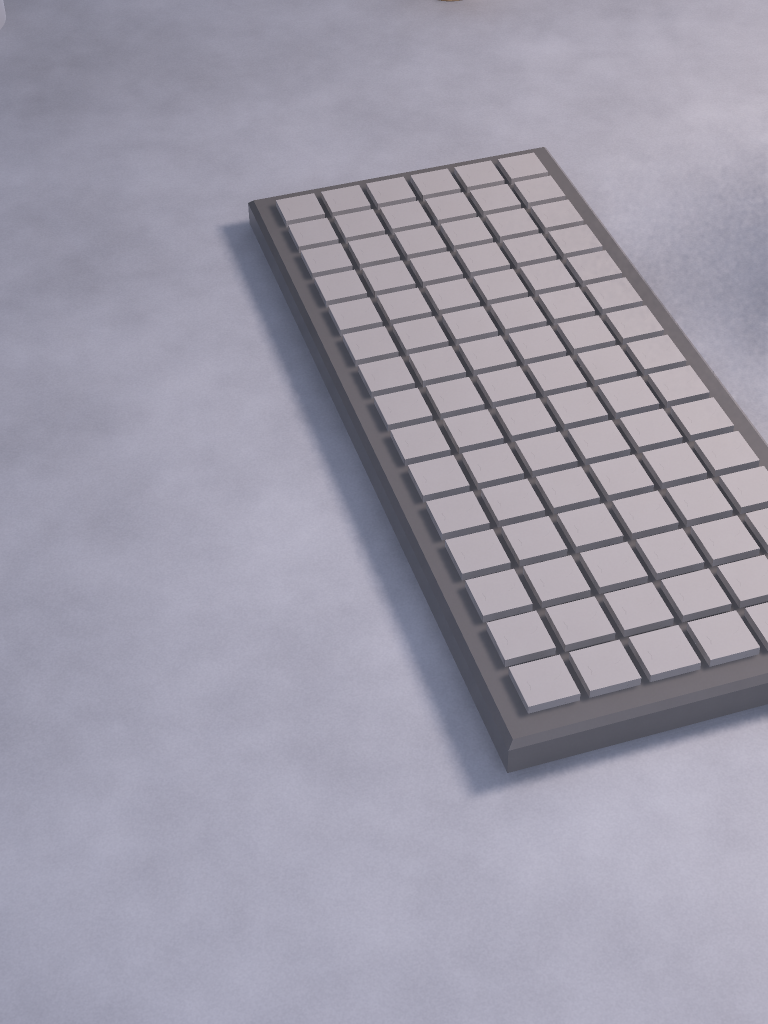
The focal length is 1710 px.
| the keyboard at <537, 448> observed depth (cm) | 57 |
| the spot at <603, 706> depth (cm) | 49 |
| the spot at <384, 365> z-depth (cm) | 61 |
| closer: the spot at <703, 521> or the spot at <662, 905> | spot at <662, 905> |
| the spot at <363, 772> to the keyboard at <537, 448> straight line (cm) | 14 |
| proximity winner the spot at <434, 422> vs the spot at <363, 772> | spot at <363, 772> |
